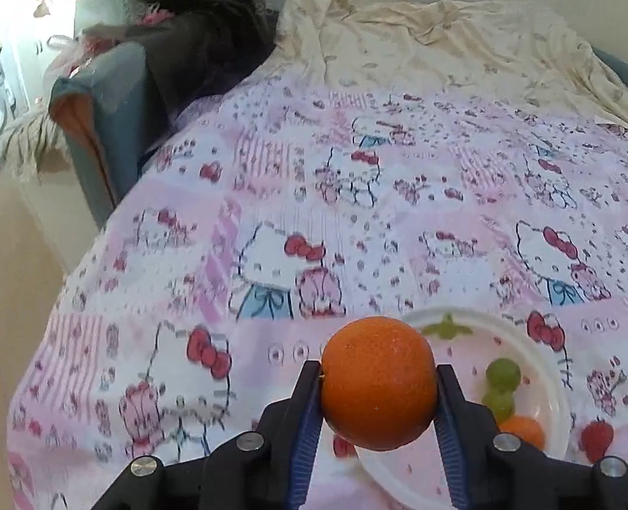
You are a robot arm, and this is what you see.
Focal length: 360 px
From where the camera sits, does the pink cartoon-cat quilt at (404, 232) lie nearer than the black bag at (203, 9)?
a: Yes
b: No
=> a
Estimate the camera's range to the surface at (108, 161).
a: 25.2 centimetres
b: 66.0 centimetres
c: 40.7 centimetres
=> c
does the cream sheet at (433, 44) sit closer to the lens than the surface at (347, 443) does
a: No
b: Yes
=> a
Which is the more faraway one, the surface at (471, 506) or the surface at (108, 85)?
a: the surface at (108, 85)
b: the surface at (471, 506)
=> a
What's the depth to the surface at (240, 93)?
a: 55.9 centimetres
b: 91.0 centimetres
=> a
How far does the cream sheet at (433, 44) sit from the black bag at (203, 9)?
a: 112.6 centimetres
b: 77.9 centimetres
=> b
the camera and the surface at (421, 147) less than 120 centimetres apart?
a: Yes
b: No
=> a
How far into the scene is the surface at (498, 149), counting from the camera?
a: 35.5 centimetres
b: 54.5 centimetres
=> b
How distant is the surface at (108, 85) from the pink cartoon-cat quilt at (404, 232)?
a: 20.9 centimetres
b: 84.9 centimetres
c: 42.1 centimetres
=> c
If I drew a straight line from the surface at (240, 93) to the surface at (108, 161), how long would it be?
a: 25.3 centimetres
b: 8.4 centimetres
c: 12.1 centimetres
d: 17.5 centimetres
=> a
